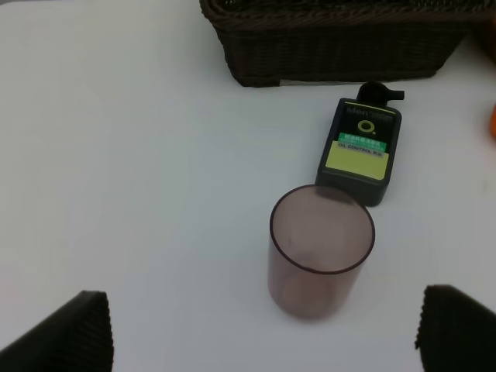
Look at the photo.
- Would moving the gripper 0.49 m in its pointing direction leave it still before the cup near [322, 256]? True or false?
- False.
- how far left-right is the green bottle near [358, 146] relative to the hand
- I need to move sideways to line up with the green bottle near [358, 146], and the move is 0.10 m to the right.
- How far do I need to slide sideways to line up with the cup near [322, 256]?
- The left/right gap between the gripper fingers and the cup near [322, 256] measures 0.06 m to the right.
